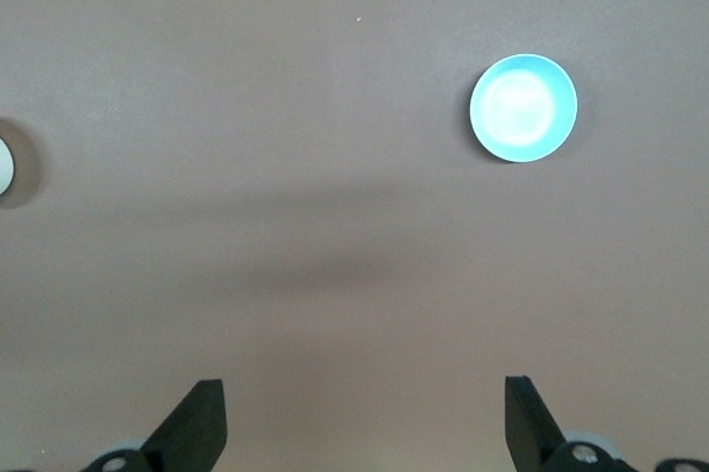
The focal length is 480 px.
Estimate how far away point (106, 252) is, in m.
0.65
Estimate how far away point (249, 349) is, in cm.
66.1
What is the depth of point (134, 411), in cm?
69.1
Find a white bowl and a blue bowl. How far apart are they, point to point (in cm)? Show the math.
White bowl: at (4, 166), depth: about 61.4 cm
Blue bowl: at (522, 108), depth: about 57.0 cm
Offset in the image plane: about 66.5 cm
Depth offset = 61.4 - 57.0 = 4.4 cm
Distance = sqrt(offset in the image plane^2 + depth offset^2) = sqrt(66.5^2 + 4.4^2) = 66.6 cm
